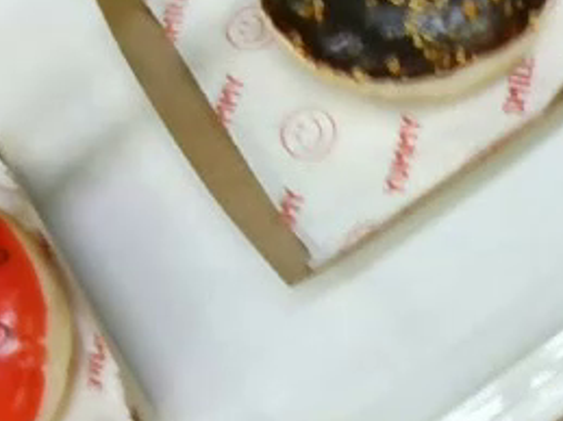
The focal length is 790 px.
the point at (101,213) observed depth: 27 cm
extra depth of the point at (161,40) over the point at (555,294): 5 cm
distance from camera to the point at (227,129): 26 cm
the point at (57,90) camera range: 29 cm
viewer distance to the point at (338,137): 25 cm
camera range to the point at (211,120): 26 cm
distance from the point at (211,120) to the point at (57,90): 7 cm
